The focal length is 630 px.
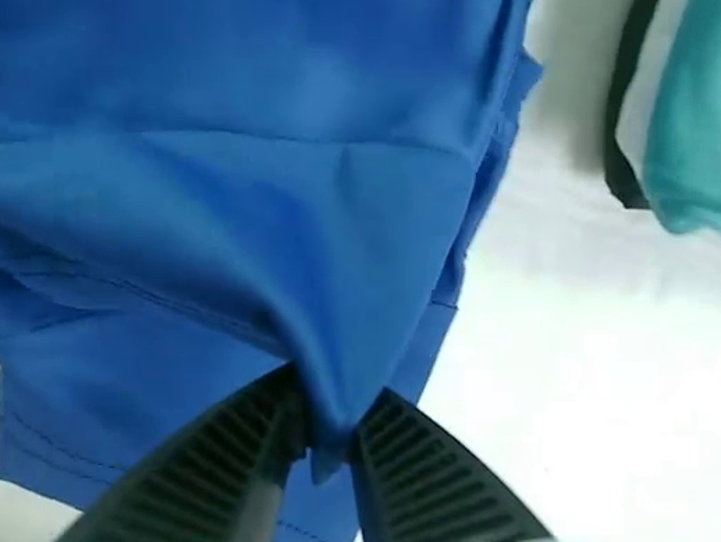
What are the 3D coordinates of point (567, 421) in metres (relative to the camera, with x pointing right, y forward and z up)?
(0.065, 0.196, -0.047)

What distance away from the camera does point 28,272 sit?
6.54 inches

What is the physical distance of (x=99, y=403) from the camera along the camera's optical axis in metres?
0.17

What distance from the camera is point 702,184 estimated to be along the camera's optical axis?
13.7 cm

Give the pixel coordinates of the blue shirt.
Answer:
[202,163]

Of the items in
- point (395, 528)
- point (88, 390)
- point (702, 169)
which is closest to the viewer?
point (395, 528)

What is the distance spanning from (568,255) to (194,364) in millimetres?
114

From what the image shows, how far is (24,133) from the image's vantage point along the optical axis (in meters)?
0.17

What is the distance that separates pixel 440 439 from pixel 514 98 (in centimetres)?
11.1

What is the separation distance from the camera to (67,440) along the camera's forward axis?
176 mm

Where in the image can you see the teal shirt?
[720,110]

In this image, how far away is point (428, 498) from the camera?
0.296 ft

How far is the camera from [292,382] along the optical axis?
4.90 inches

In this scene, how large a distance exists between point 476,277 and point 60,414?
0.12 metres

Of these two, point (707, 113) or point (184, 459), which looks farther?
point (707, 113)

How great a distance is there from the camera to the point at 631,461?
0.652 feet

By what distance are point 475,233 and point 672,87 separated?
6.4 cm

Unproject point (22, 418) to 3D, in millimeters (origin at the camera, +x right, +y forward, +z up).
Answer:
(-96, 177, -42)

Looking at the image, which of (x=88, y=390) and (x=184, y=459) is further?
(x=88, y=390)
